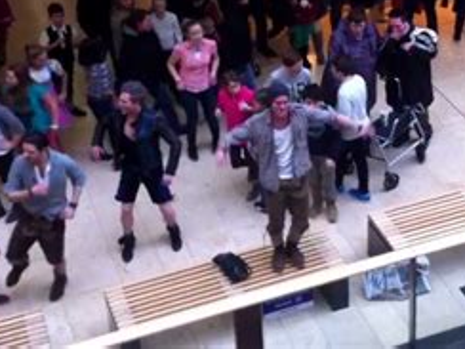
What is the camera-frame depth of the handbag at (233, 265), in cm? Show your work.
Opposite edges: (221, 252), (245, 280)
True size parallel to the image plane ≈ 26.7 cm
Size in pixels = √((245 - 221)² + (280 - 252)²) = 37 px
Focal length ≈ 1120 px
Depth = focal length · true size / size in pixels = 1120 · 26.7 / 37 = 808.2 cm
